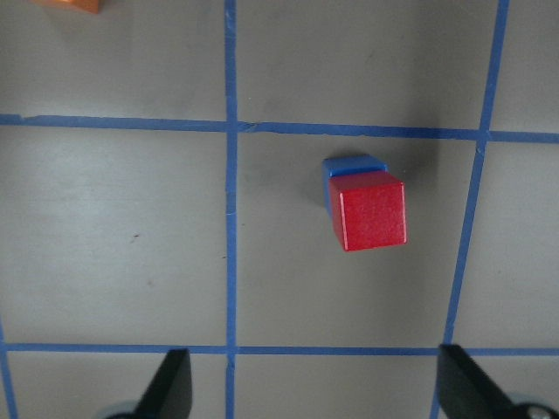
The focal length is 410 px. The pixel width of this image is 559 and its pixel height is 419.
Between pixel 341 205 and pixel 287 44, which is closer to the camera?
pixel 341 205

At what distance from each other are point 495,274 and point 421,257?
0.277 ft

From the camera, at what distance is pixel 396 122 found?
1.245 ft

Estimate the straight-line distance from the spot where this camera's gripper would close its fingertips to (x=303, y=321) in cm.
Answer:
28.2

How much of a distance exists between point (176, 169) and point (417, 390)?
364mm

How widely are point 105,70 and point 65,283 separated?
215 mm

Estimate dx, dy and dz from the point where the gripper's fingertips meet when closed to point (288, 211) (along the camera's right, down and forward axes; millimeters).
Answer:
(-5, -56, 240)

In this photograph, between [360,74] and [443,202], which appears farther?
[443,202]

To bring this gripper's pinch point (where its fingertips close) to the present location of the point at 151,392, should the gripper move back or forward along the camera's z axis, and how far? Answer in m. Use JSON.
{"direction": "back", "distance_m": 0.044}

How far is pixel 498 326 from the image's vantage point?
446 millimetres

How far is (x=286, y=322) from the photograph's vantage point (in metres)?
0.435

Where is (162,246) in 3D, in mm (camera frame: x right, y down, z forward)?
(-119, 37, 405)

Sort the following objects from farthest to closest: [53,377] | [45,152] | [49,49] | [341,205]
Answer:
[53,377] → [45,152] → [49,49] → [341,205]

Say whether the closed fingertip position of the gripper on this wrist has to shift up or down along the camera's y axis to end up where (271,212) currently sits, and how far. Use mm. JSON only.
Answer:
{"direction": "up", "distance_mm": 55}

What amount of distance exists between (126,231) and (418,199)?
29.0 centimetres

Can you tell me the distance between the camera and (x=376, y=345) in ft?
1.466

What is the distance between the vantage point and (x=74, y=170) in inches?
15.00

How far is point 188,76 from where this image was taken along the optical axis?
36.1 cm

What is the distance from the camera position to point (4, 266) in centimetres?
40.5

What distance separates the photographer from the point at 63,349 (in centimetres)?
43.4

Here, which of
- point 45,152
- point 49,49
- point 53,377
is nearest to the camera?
point 49,49

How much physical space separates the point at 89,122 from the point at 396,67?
0.928 feet

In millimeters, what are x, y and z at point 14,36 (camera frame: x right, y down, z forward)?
(-230, -149, 347)

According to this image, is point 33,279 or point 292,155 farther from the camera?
point 33,279

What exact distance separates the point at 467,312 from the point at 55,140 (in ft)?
1.478

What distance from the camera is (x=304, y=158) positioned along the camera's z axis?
1.266ft

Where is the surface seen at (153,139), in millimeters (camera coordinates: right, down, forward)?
(-118, -65, 376)
